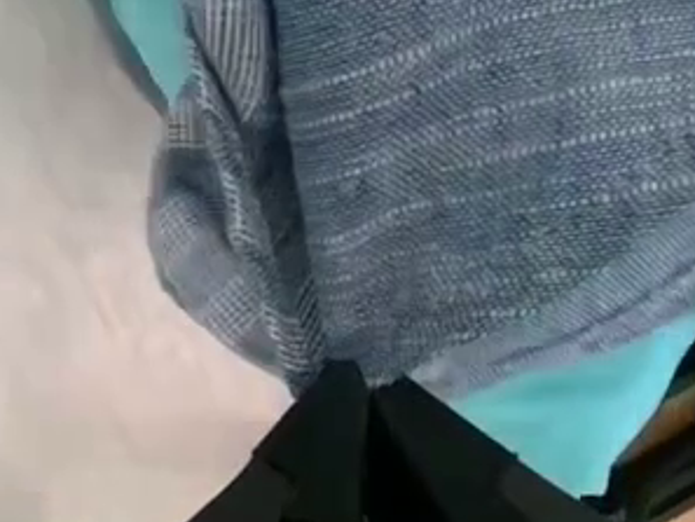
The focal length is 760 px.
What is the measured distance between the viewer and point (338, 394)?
91 millimetres

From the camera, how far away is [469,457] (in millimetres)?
76

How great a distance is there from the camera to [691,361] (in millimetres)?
304

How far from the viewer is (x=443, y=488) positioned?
70 millimetres

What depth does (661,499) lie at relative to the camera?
324 mm

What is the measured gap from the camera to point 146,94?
0.751 ft
